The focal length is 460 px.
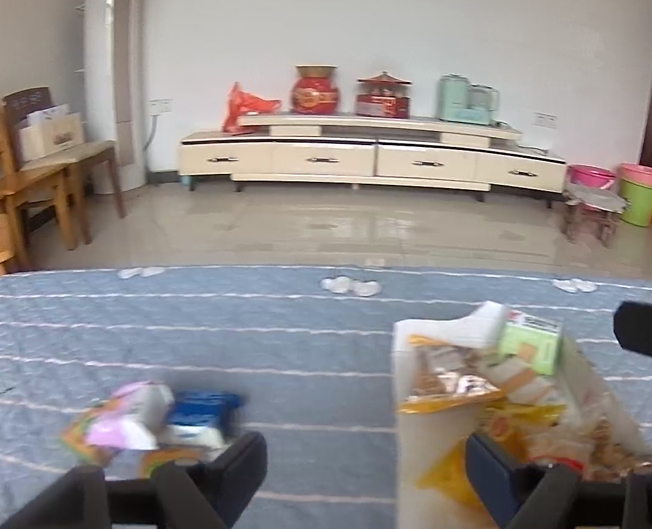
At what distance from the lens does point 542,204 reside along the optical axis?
272.6 centimetres

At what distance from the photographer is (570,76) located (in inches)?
97.50

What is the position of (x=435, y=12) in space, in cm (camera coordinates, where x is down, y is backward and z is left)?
(-155.4, -241.9, -61.0)

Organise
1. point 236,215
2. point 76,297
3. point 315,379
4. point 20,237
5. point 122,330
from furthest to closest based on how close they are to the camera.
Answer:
1. point 236,215
2. point 20,237
3. point 76,297
4. point 122,330
5. point 315,379

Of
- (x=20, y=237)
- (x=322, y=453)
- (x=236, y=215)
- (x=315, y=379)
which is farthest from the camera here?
(x=236, y=215)

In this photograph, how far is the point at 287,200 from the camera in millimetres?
2616

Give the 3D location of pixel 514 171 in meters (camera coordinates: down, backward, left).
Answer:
(-0.589, -2.562, -1.113)

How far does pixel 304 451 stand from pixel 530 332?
9.21 inches

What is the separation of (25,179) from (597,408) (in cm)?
210.4

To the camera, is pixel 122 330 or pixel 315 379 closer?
pixel 315 379

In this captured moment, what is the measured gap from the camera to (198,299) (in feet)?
1.724

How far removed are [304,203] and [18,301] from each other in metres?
2.098

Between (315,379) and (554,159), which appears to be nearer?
(315,379)

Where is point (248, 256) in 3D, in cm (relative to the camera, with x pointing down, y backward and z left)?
(-3.6, -193.3, 32.9)

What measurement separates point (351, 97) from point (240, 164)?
0.780 meters

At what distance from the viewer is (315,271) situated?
0.580m

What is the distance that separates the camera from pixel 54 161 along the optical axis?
1850 mm

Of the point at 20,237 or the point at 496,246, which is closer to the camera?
the point at 20,237

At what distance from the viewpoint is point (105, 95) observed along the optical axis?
2.433 m

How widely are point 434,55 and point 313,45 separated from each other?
0.721 metres

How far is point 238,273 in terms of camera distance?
577 mm

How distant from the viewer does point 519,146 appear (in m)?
2.701

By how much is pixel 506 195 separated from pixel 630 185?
860mm
